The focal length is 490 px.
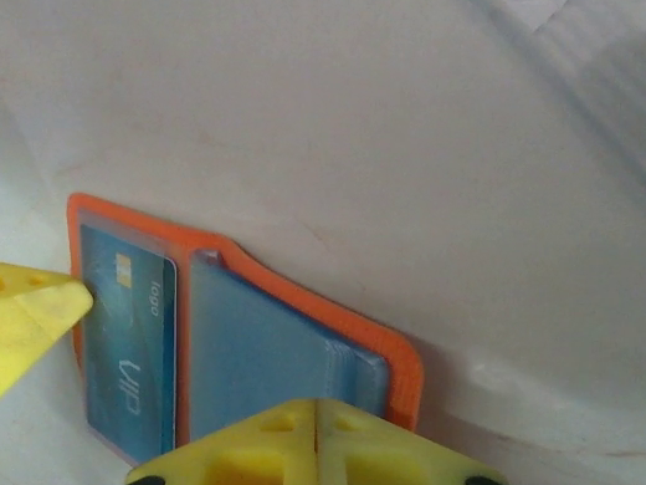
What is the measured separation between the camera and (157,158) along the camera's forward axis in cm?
14.8

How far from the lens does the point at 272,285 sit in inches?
5.18

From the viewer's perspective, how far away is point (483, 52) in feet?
0.308

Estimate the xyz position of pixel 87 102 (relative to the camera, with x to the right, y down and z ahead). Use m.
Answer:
(-0.078, -0.046, 0.159)

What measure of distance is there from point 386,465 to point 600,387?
5.2 centimetres

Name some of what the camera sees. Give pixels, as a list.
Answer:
- clear rack (609, 61)

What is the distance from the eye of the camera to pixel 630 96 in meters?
0.084

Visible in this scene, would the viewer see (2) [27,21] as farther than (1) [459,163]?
Yes

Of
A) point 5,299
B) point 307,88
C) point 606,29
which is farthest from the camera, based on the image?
point 5,299

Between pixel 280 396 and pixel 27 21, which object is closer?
pixel 280 396

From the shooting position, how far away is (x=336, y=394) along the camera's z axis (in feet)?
0.380

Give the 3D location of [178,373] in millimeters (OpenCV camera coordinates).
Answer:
(-47, 42, 156)

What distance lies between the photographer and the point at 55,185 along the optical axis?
0.592 feet

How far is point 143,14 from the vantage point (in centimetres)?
13.7

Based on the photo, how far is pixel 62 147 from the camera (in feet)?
0.566

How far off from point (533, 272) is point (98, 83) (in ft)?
0.456

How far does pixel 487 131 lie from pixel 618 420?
6.2 cm

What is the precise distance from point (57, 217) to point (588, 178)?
178mm
